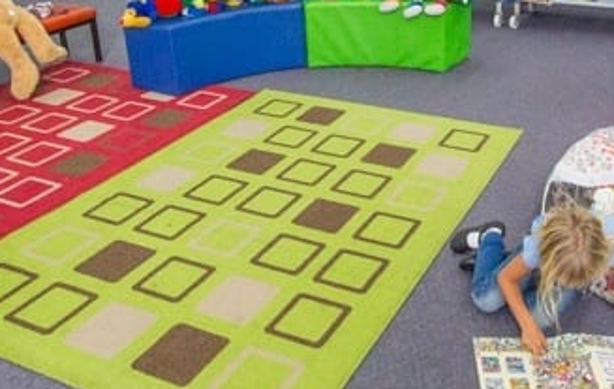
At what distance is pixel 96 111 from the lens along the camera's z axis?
4958 millimetres

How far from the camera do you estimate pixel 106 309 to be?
9.90 feet

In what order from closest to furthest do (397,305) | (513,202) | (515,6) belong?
(397,305)
(513,202)
(515,6)

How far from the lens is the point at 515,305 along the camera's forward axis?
2583 millimetres

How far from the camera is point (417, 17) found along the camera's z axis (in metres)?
5.13

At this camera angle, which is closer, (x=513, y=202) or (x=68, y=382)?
(x=68, y=382)

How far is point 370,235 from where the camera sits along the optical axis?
338 centimetres

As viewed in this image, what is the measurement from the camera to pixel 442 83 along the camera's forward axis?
512 centimetres

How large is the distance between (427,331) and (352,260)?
21.5 inches

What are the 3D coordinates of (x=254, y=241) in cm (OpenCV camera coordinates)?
(-23, 20, 339)

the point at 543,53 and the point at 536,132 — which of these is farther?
the point at 543,53

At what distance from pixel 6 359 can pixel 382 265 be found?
147 cm

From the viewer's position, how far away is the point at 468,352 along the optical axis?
2673 millimetres

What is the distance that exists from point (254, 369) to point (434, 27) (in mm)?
3222

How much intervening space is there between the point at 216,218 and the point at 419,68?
94.4 inches

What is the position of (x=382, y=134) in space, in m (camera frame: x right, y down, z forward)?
(0.45, -0.37, 4.36)

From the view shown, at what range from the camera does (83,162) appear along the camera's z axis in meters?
4.24

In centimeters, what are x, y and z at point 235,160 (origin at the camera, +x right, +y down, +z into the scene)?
(-39, -20, 415)

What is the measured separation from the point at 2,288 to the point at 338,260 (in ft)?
4.55

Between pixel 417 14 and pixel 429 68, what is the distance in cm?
43

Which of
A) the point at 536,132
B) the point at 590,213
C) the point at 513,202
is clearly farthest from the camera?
the point at 536,132

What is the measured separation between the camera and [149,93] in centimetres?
523

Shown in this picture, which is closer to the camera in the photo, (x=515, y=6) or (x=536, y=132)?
(x=536, y=132)
